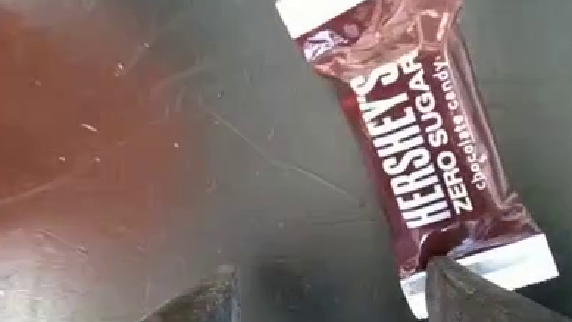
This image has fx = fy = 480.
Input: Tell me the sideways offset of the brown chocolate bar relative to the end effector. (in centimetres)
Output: Right 0.9 centimeters.
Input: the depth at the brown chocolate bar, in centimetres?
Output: 10.9 centimeters.
